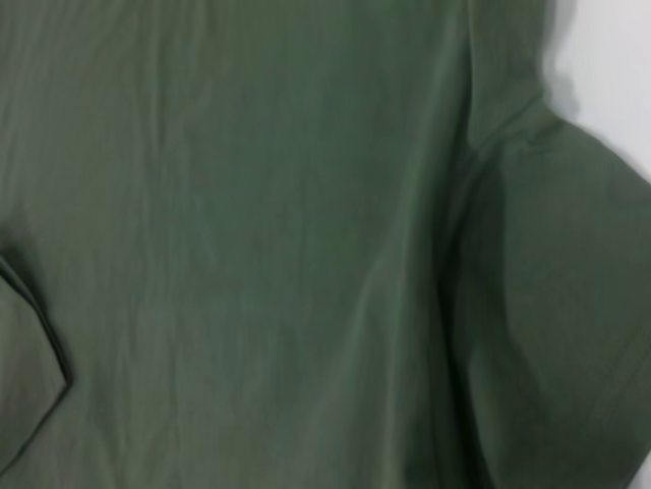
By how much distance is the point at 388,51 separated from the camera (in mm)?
276

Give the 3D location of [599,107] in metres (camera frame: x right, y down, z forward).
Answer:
(0.093, -0.048, 0.216)

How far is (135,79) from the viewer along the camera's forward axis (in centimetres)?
40.2

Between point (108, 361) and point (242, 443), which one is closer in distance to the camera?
point (242, 443)

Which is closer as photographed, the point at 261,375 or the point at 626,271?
the point at 626,271

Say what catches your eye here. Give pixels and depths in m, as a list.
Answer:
- shirt [255,246]: 0.302 m

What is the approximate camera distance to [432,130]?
9.80 inches

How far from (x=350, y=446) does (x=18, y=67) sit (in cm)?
44.6

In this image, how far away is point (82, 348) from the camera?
0.376m

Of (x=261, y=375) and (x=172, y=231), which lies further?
(x=172, y=231)

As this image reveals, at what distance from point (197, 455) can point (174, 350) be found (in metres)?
0.056

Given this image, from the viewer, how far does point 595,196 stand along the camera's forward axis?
0.209 m

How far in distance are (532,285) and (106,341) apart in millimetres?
253

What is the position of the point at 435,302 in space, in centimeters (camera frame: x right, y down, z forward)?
(3.9, 2.1, 23.3)

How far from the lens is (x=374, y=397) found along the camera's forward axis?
24.3 centimetres

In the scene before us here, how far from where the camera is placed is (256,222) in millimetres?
305

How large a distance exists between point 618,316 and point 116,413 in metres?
0.265

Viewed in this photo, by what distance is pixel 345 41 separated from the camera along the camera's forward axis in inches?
11.55
